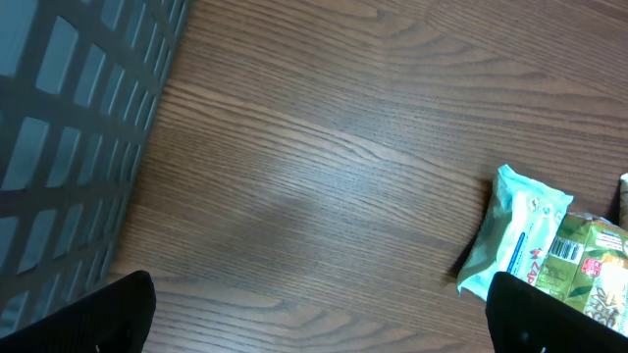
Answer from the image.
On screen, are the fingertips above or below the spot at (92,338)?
In the frame, the fingertips are above the spot at (92,338).
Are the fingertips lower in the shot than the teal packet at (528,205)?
Yes.
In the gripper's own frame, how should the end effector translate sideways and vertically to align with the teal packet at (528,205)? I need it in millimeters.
Go 190 mm right and 74 mm down.
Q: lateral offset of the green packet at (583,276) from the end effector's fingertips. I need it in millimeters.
Approximately 248 mm right.
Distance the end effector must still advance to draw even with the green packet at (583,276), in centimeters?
15.2 cm.
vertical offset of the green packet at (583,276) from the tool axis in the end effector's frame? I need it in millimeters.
You'd move 138 mm down.
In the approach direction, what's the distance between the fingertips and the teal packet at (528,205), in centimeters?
Around 17.2 cm to go.
